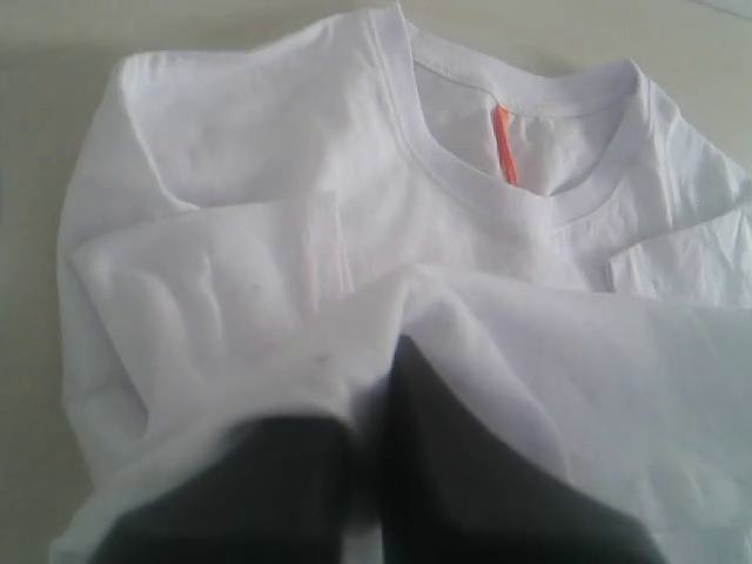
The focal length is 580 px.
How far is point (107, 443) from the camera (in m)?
0.190
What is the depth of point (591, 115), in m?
0.339
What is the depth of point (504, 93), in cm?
31.5
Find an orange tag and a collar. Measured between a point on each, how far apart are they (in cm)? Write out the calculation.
Orange tag: at (503, 142), depth ≈ 30.7 cm
Collar: at (563, 202), depth ≈ 31.6 cm
Difference in the image plane ≈ 4.6 cm
Depth difference = 31.6 - 30.7 = 0.9 cm
Distance = sqrt(difference in the image plane^2 + depth difference^2) = sqrt(4.6^2 + 0.9^2) = 4.7 cm
